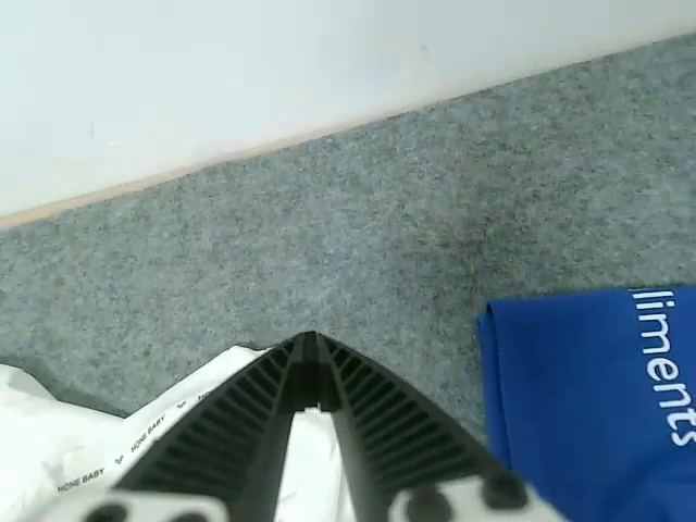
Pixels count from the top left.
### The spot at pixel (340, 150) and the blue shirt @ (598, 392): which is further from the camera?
The spot at pixel (340, 150) is further away.

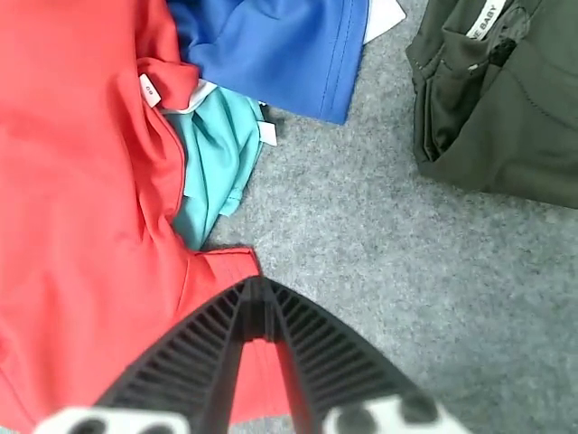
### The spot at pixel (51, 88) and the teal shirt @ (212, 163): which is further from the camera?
The teal shirt @ (212, 163) is further away.

